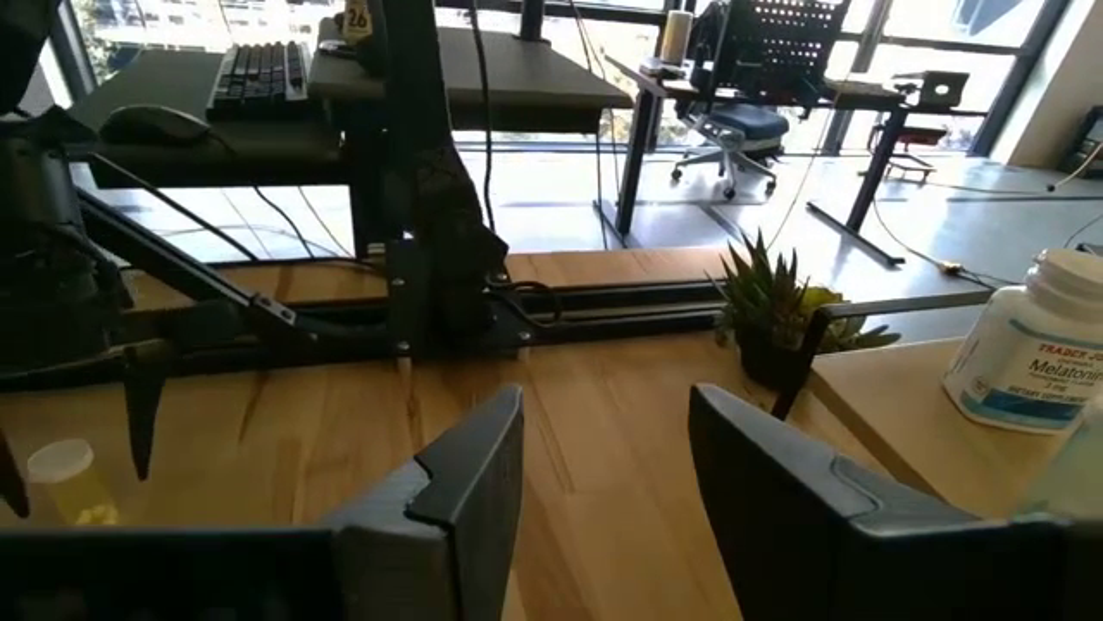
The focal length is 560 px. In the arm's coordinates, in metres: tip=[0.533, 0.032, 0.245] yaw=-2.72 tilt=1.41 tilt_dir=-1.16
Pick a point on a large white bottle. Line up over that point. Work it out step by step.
Large white bottle: at (1034, 345)
Going straight down, the gripper lands: below the picture
Offset right in the picture ≈ 0.208 m
Offset up in the picture ≈ 0.124 m
Picture right, in the arm's axes = (cos(yaw), sin(yaw)) = (cos(-2.72), sin(-2.72)) = (-0.912, -0.409)
Picture up, in the arm's axes = (-sin(yaw), cos(yaw)) = (0.409, -0.912)
Move = offset right · picture right + offset up · picture up = 0.208 · (-0.912, -0.409) + 0.124 · (0.409, -0.912) = (-0.139, -0.198) m
New position = tip + move = (0.533, 0.032) + (-0.139, -0.198) = (0.394, -0.166) m
Length of the move = √((-0.139)² + (-0.198)²) = 0.242 m
Lined up already (within 0.02 m)? 0.242 ≥ 0.02, so no
